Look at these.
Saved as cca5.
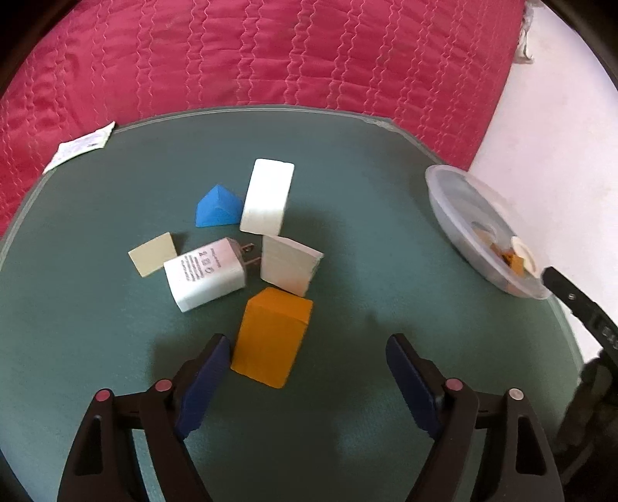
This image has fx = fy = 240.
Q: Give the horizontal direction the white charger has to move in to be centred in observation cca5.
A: right
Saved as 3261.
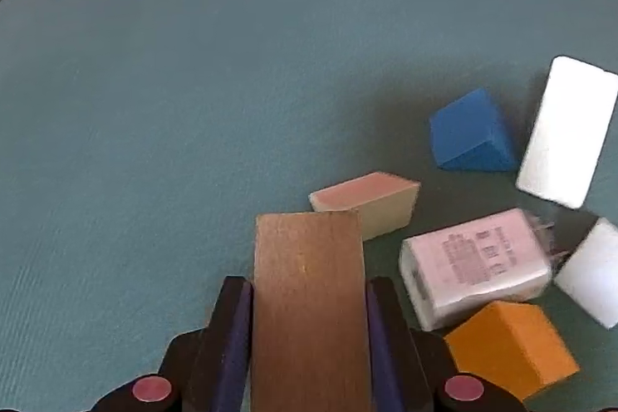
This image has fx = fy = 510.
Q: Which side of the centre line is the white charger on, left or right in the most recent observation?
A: right
